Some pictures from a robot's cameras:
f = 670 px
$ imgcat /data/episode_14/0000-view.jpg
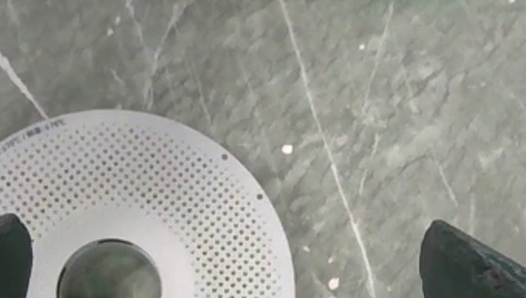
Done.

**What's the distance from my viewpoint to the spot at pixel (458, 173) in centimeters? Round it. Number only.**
48

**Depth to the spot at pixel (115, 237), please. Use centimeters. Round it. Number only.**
36

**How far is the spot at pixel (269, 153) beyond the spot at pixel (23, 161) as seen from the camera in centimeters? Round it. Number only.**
10

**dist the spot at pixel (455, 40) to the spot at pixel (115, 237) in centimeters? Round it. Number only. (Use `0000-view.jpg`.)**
30

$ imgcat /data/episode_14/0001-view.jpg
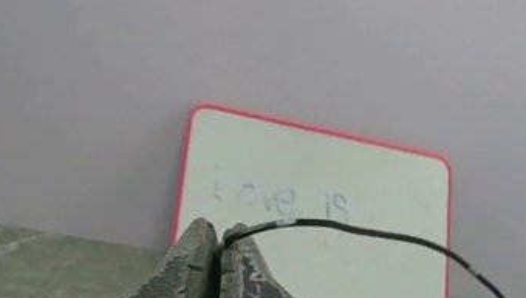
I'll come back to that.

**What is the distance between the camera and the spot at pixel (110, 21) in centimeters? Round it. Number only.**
83

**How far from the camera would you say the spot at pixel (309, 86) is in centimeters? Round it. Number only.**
93

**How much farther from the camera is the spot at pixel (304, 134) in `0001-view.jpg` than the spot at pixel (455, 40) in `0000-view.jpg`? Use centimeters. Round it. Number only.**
45

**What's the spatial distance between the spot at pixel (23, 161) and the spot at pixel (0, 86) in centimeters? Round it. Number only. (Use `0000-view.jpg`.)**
10

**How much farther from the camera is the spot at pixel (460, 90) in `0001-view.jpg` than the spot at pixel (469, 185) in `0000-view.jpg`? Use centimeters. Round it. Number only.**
51

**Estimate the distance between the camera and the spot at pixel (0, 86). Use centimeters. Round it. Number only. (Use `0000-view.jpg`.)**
43

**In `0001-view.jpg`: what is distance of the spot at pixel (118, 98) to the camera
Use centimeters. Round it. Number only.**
88

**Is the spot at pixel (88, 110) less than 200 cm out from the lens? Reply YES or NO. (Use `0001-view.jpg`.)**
YES

